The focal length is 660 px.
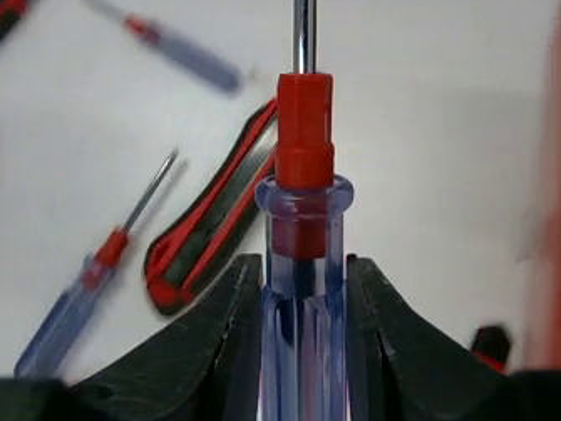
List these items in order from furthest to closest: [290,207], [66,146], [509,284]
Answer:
[66,146] → [509,284] → [290,207]

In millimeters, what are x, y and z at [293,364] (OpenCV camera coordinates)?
(3, 32, 141)

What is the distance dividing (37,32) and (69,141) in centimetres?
8.2

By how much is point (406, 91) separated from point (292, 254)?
0.265 meters

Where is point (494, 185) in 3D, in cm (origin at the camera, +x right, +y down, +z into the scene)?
(11.8, -1.4, 35.9)

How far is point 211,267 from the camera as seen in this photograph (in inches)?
14.56

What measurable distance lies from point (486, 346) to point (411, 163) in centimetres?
10.6

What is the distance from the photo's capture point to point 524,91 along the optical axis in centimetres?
36.5

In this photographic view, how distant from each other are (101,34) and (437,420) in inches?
16.60

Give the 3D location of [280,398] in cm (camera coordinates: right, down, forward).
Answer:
(0.0, 4.0, 14.4)

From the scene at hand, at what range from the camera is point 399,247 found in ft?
1.190

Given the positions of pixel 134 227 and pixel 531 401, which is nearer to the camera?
pixel 531 401

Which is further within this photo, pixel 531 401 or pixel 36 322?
pixel 36 322

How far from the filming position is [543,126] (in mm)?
359

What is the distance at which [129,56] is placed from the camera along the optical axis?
417mm

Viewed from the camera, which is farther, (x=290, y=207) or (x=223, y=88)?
(x=223, y=88)

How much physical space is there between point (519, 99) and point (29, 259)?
0.996ft

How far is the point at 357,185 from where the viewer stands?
0.374 m

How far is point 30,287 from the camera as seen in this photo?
15.80 inches

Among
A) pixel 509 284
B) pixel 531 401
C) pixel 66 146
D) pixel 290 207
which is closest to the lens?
pixel 531 401

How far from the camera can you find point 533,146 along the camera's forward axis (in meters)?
0.358

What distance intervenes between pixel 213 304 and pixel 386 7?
320mm

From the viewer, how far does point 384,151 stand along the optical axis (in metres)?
0.374
